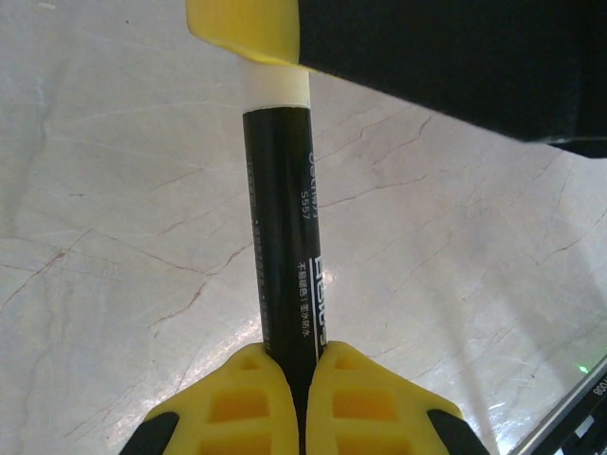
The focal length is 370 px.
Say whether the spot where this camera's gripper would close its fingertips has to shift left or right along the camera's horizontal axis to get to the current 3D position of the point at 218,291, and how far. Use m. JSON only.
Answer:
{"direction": "left", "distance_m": 0.036}

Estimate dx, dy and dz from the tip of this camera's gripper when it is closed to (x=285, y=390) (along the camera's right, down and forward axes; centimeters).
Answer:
(-0.3, -0.5, -2.3)

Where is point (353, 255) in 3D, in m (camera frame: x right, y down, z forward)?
(0.028, 0.013, 0.188)

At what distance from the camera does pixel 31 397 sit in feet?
0.468

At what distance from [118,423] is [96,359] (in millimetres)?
31

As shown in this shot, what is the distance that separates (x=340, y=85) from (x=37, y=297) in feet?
0.498

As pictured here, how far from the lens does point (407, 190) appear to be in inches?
7.65

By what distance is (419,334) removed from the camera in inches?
8.44

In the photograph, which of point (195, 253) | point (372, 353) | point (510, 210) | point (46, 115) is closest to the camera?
point (46, 115)

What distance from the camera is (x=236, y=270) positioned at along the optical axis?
16.6 cm

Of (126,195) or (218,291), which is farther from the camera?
(218,291)

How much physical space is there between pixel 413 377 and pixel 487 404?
7.4 cm

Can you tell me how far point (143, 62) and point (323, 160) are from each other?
0.084 m

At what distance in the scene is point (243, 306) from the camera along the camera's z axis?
17.0 cm

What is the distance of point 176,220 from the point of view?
15.3 cm

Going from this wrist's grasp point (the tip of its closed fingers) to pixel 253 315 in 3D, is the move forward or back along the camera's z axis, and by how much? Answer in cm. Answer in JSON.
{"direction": "forward", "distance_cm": 8.0}

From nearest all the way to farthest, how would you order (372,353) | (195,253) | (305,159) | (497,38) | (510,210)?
1. (497,38)
2. (305,159)
3. (195,253)
4. (372,353)
5. (510,210)

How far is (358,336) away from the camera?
0.198 metres

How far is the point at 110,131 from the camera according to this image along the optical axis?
13.8 cm

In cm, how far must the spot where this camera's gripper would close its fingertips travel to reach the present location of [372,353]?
12.2

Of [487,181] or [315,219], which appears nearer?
[315,219]

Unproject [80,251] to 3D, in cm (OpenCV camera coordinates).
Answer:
(-8.3, 0.9, 14.1)

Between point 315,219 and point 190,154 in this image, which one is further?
point 190,154

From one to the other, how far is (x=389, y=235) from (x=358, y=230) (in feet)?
0.064

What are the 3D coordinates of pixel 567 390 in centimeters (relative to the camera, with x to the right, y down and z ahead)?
(20.8, 12.4, 28.4)

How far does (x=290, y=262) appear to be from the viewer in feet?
0.258

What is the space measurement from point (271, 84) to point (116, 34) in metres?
0.096
